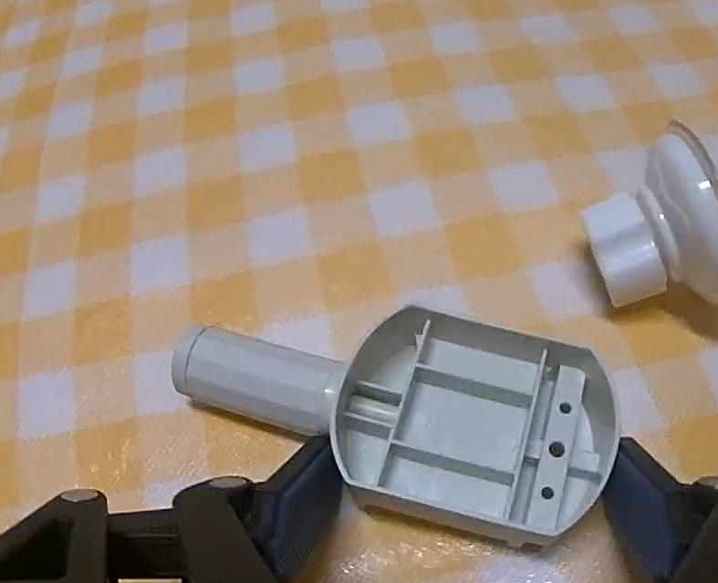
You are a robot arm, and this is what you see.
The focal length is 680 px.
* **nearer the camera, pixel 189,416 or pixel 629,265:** Pixel 629,265.
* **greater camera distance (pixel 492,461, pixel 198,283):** Pixel 198,283.
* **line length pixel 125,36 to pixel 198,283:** 14 centimetres.
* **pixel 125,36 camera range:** 28 centimetres.
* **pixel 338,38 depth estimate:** 26 centimetres.
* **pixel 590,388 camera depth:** 13 centimetres.
